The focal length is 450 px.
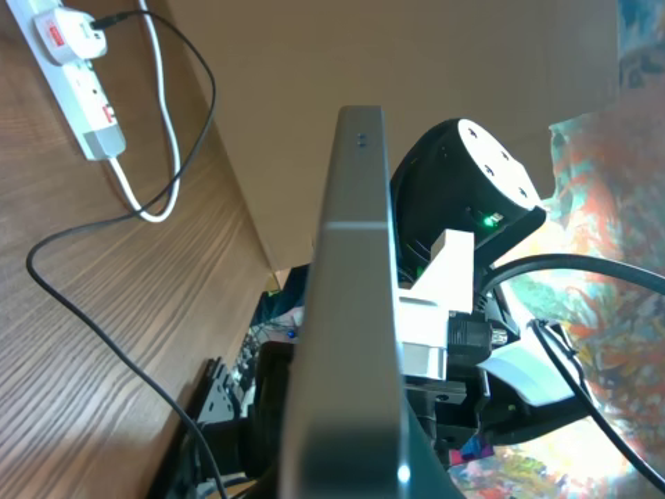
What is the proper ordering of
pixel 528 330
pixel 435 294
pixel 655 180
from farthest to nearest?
pixel 655 180
pixel 528 330
pixel 435 294

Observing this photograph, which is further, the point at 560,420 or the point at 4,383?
the point at 560,420

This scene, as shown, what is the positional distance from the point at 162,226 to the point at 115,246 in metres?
0.112

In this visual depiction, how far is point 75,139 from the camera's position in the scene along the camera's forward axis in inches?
20.02

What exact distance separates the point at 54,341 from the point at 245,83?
0.606m

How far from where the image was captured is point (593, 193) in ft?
7.894

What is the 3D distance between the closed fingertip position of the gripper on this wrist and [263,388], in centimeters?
10.1

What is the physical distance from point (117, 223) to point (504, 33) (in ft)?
2.311

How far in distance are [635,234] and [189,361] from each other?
2.709 m

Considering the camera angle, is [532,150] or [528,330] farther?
[532,150]

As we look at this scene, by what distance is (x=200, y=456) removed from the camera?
0.540 m

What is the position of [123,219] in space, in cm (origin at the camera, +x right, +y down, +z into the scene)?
(-25.1, -3.6, 55.8)

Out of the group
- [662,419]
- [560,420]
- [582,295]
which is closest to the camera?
[560,420]

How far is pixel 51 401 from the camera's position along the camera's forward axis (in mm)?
400

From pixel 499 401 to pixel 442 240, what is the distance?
364mm

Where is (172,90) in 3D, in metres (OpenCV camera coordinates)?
(-0.264, -0.263, 0.762)

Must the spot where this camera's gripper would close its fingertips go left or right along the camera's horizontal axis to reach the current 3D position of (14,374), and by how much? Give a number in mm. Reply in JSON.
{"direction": "left", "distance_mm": 260}

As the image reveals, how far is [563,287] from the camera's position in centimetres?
285.3

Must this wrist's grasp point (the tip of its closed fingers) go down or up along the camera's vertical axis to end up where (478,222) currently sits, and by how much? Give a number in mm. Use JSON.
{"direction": "up", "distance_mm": 46}

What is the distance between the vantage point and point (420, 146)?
0.223 m

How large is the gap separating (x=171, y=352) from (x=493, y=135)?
2.259 feet

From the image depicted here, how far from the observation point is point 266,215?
1.002 m

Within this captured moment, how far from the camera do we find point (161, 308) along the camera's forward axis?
0.589 meters

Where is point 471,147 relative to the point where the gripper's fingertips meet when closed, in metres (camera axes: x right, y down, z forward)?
(0.059, -0.081, 0.108)

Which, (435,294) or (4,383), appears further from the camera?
(4,383)

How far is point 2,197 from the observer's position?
15.80 inches

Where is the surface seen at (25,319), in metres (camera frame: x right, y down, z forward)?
(-0.260, 0.059, 0.395)
